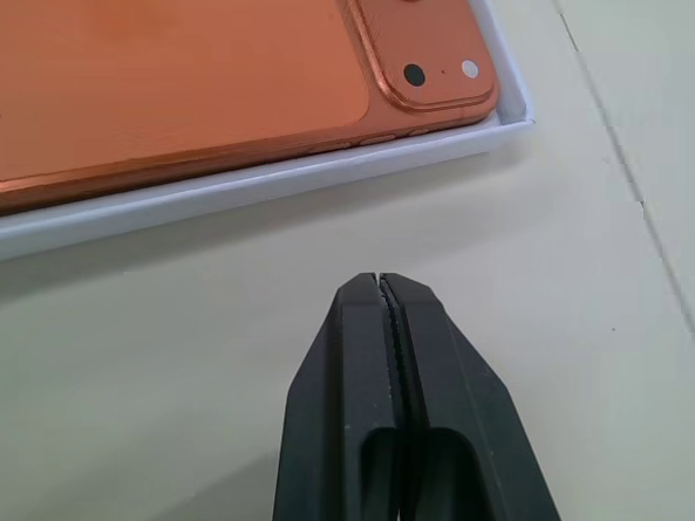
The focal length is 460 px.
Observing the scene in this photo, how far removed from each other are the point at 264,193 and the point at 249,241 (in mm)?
14

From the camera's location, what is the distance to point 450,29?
0.147 m

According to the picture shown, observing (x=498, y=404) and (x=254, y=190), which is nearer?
(x=498, y=404)

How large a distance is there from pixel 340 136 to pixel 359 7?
4.4 centimetres

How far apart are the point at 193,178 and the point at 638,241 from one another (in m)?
0.169

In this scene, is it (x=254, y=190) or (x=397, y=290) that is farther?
(x=254, y=190)

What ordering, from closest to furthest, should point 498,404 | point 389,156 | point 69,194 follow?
1. point 498,404
2. point 69,194
3. point 389,156

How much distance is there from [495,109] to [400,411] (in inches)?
4.96

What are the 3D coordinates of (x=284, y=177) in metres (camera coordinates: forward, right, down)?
(0.120, -0.016, -0.022)

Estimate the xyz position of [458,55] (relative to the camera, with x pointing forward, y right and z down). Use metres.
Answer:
(0.146, 0.035, -0.065)

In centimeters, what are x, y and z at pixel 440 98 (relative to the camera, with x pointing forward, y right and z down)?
(13.8, 2.8, -4.8)

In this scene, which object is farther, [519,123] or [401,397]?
[519,123]

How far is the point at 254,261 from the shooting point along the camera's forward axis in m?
0.124

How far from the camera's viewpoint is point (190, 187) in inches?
4.30

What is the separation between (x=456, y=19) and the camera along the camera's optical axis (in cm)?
14.9

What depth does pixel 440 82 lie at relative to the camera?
0.459 ft

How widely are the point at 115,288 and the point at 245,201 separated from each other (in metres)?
0.039

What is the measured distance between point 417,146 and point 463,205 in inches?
1.15

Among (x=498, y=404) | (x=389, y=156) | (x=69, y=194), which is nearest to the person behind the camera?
(x=498, y=404)

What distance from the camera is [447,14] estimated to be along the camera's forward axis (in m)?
0.148

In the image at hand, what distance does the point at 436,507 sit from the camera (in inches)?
2.48

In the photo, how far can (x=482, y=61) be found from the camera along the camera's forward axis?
0.491 feet

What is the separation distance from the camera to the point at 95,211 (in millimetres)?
100
